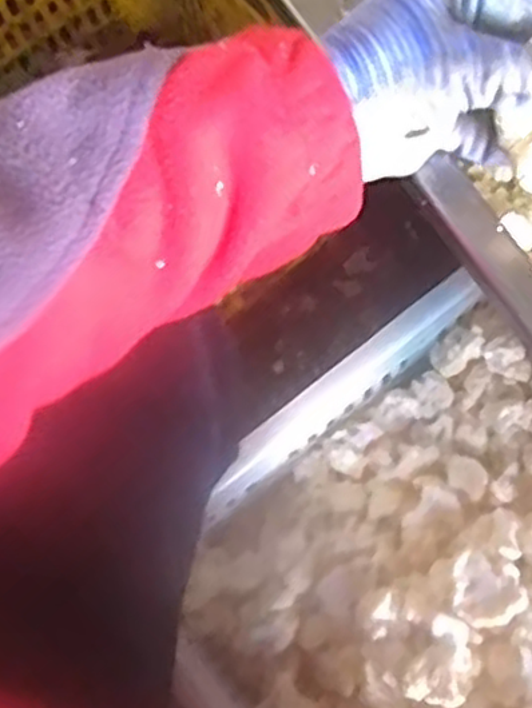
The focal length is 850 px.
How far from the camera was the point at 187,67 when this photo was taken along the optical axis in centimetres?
28.1

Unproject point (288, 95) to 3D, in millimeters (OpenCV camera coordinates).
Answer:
(8, -89, 288)

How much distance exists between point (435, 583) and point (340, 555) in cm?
6.4

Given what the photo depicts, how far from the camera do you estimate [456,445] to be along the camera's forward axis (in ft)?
1.940

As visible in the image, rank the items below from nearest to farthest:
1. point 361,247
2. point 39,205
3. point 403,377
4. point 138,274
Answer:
point 39,205 → point 138,274 → point 403,377 → point 361,247

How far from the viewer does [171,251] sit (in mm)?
302

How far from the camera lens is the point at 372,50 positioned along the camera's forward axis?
0.993 feet

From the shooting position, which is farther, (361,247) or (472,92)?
(361,247)

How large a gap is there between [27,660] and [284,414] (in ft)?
0.639

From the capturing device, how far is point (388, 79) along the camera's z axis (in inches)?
11.83

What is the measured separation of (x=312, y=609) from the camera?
1.896 feet

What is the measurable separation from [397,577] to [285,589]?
74 millimetres

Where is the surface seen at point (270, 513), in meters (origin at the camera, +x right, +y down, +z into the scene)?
(0.005, 0.116, 0.624)

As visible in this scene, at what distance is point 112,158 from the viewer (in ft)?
0.938

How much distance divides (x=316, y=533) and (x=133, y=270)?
13.38 inches

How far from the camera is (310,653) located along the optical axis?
56.0cm

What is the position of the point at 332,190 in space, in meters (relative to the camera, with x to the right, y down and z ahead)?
(0.025, -0.062, 0.314)

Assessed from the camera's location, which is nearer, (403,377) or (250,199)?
(250,199)

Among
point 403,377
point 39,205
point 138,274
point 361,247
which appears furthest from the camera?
point 361,247

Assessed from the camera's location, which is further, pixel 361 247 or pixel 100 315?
pixel 361 247

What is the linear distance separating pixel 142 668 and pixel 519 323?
26.4 centimetres

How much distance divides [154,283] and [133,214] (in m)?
0.027

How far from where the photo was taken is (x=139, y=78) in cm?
28.0
